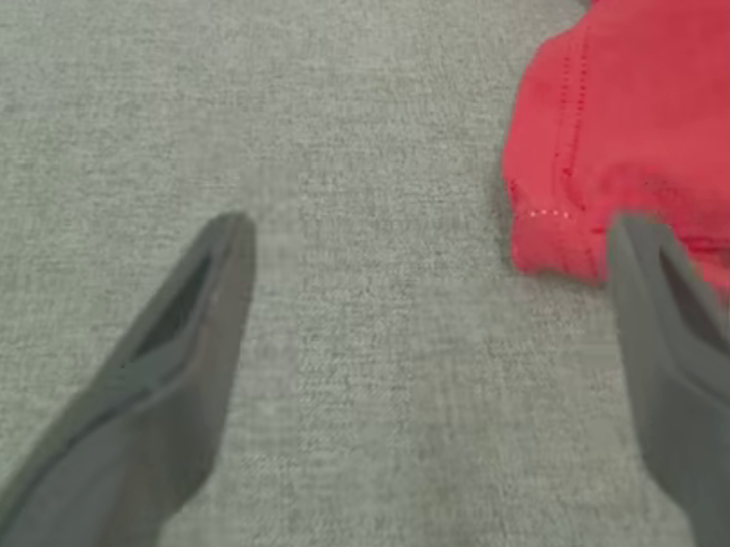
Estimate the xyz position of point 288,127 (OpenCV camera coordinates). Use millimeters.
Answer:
(-19, -36, 215)

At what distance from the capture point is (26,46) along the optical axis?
22.9 centimetres

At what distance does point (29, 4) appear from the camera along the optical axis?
0.242 m

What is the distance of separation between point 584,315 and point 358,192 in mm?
58

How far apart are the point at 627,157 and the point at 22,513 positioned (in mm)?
158

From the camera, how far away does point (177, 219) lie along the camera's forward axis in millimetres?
193

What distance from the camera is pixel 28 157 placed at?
202mm

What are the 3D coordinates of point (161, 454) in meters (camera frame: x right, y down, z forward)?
(-0.019, 0.017, 0.083)

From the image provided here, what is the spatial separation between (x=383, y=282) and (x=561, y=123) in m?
0.064

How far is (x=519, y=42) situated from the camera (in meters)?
0.246

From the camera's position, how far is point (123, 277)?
18.3 cm

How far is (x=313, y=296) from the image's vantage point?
183mm

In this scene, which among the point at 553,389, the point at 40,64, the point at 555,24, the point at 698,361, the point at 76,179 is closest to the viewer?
the point at 698,361

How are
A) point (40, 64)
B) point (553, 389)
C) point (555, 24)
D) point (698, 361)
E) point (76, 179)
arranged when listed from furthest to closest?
point (555, 24) > point (40, 64) > point (76, 179) > point (553, 389) > point (698, 361)

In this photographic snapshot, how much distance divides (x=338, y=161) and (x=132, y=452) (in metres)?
0.137

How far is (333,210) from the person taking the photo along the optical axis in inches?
7.79

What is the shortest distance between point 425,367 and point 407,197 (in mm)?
46

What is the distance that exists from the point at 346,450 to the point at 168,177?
0.256 ft

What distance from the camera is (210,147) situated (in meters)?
0.208

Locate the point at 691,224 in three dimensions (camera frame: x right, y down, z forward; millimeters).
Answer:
(71, -11, 187)

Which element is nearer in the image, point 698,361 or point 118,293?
point 698,361

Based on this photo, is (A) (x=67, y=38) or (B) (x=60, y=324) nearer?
(B) (x=60, y=324)

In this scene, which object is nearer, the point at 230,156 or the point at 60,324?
the point at 60,324
